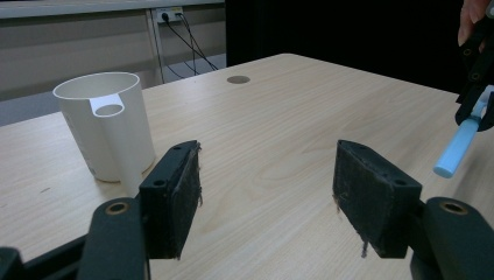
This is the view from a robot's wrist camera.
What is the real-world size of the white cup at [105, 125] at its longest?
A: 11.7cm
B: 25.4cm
A
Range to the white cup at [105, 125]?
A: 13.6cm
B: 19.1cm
B
